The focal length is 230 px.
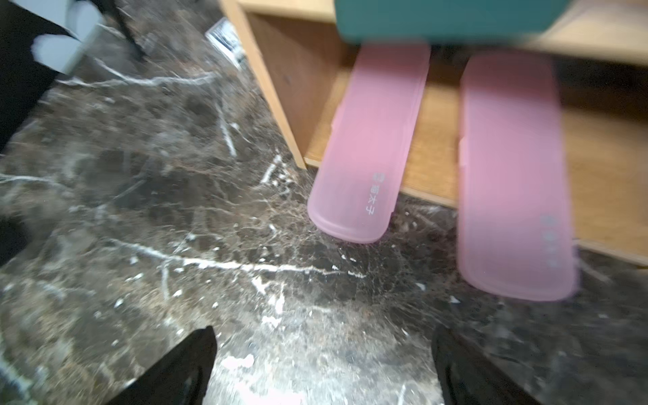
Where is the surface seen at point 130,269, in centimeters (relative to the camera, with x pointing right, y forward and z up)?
(-22.1, 26.4, -6.8)

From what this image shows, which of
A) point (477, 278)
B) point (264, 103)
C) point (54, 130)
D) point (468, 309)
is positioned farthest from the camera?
point (54, 130)

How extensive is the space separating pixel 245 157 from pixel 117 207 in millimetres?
178

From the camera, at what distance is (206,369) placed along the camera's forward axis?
0.09 meters

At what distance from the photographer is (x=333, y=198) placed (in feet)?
0.65

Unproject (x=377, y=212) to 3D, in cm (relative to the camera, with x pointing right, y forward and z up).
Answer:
(4.7, 18.7, -0.5)

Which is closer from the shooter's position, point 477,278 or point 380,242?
point 477,278

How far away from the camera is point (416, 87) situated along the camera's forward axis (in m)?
0.22

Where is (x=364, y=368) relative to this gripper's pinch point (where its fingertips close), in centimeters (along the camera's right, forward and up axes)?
(3.8, 10.3, -8.2)

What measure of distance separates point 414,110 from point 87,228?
1.343 ft

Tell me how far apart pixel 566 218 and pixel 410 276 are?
122mm

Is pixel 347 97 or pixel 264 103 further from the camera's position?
pixel 264 103

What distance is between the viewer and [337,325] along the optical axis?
0.694ft

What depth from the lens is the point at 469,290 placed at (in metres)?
0.20

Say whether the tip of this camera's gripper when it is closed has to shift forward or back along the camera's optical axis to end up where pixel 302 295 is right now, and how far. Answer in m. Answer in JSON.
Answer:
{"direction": "forward", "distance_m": 0.129}

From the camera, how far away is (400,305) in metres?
0.21

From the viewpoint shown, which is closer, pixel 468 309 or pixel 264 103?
pixel 468 309

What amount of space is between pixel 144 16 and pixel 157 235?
392 millimetres

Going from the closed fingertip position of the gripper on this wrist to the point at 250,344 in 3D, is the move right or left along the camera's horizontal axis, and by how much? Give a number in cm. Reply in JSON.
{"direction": "left", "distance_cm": 6.8}

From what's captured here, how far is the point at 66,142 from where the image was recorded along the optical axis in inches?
13.52

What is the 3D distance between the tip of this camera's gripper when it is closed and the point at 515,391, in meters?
0.06

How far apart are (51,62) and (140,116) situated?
21.9cm

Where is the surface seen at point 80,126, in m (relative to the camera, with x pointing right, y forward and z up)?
(-0.370, 0.349, 0.114)

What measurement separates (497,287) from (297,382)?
181mm

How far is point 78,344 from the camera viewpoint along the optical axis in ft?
0.81

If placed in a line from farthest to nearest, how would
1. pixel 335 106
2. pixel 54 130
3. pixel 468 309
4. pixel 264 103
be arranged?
pixel 54 130
pixel 264 103
pixel 335 106
pixel 468 309

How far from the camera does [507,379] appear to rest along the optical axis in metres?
0.07
